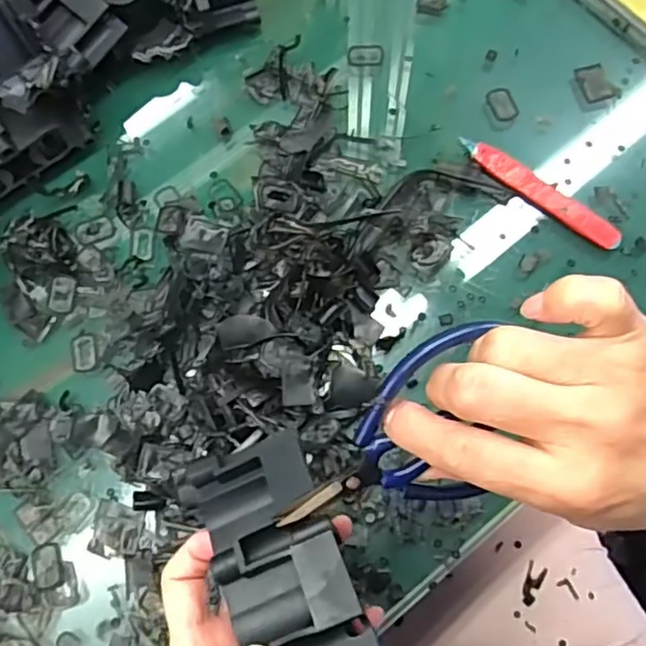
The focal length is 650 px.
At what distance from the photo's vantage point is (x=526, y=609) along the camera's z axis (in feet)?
1.56

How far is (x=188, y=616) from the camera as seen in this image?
10.67 inches

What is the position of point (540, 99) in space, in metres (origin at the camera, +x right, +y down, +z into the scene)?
(0.149, -0.153, 0.451)

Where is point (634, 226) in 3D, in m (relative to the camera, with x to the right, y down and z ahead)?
(0.199, -0.061, 0.419)

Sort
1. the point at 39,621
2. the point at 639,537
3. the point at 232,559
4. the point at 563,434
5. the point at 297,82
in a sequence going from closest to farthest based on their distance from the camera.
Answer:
1. the point at 563,434
2. the point at 232,559
3. the point at 39,621
4. the point at 297,82
5. the point at 639,537

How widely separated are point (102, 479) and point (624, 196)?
373mm

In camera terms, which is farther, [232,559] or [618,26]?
[618,26]

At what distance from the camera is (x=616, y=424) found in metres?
0.21

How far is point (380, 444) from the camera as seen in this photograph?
24.6 centimetres

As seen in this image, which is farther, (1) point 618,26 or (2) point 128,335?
(1) point 618,26

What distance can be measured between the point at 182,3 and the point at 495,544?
448 millimetres

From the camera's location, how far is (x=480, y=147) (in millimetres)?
434

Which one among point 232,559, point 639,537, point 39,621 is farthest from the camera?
point 639,537

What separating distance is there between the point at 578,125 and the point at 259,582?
1.181 feet

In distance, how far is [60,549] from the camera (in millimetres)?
366

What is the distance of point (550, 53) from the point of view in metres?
0.46

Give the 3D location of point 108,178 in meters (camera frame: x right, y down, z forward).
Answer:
(-0.143, -0.096, 0.434)

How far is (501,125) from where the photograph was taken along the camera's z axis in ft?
1.46

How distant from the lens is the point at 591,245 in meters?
0.42

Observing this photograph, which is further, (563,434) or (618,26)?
(618,26)

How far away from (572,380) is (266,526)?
13.0 cm

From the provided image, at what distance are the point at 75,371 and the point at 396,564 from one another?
222mm

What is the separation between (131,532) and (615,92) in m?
0.42
